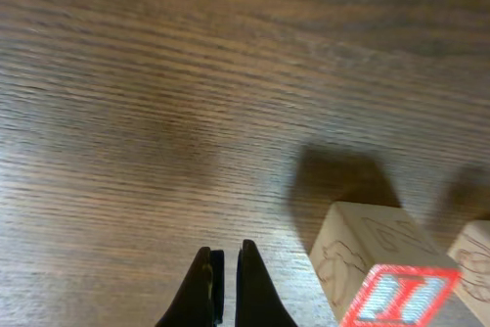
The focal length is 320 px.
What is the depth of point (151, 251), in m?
0.120
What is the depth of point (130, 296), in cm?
13.0
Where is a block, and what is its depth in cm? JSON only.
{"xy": [388, 277], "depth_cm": 9.2}
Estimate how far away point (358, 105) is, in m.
0.101
